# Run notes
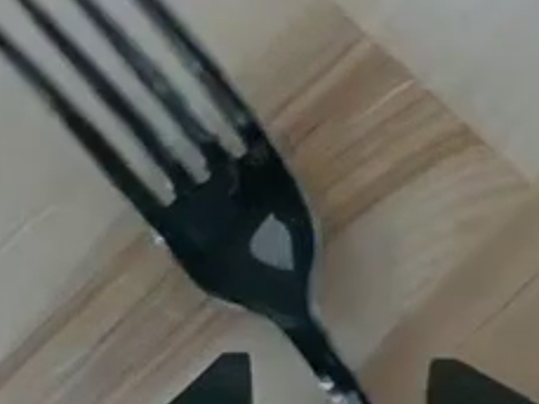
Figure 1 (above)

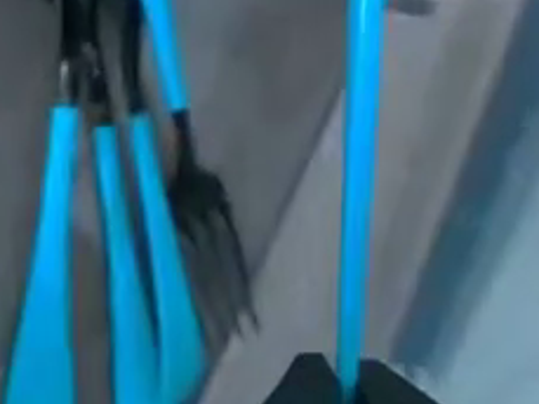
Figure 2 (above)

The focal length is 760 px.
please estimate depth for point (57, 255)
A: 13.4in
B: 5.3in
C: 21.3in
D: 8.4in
D
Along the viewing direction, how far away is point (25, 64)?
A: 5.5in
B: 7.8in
B
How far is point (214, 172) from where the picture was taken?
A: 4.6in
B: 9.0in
B
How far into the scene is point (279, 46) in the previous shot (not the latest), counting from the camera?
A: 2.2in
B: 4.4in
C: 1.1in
B
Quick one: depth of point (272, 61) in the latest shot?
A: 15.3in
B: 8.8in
B
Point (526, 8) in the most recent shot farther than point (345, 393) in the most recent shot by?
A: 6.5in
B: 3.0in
A
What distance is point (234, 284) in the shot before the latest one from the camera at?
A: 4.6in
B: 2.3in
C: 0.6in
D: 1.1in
A
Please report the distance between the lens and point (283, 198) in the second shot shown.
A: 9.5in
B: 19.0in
A
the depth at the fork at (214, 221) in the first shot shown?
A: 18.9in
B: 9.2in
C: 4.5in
C
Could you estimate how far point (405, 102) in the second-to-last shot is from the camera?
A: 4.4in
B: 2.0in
A
